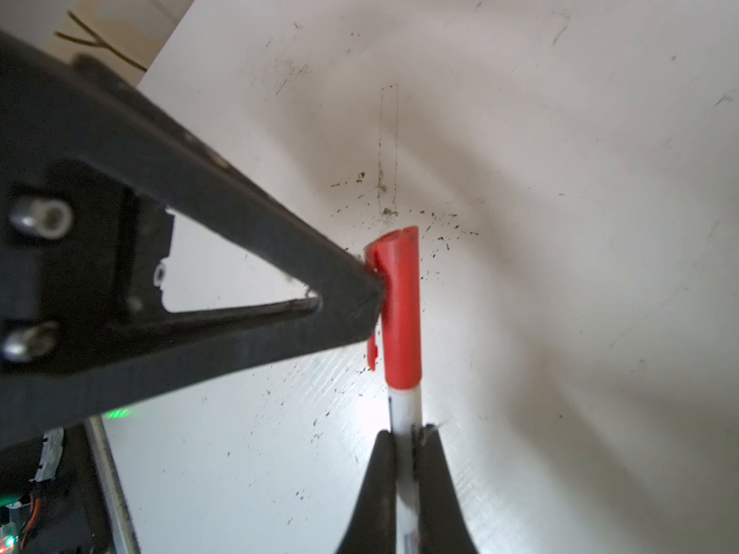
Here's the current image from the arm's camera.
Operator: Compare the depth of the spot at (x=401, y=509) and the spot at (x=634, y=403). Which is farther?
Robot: The spot at (x=634, y=403).
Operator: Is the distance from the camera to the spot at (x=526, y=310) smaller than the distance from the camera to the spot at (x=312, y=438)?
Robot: Yes.
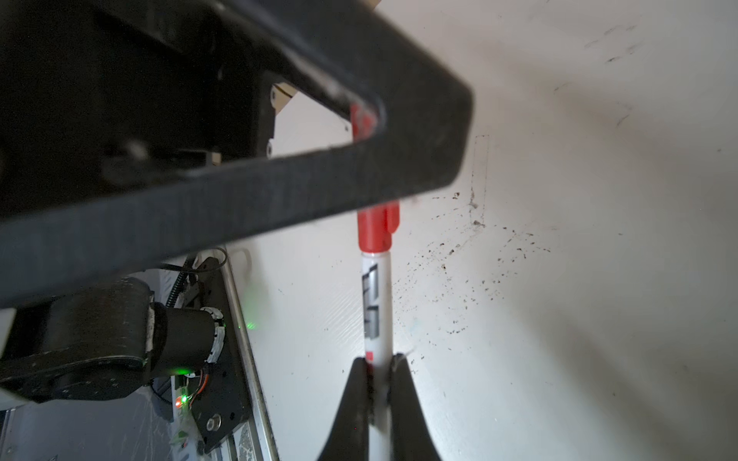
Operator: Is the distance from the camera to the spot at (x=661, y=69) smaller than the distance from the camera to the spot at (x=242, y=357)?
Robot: Yes.
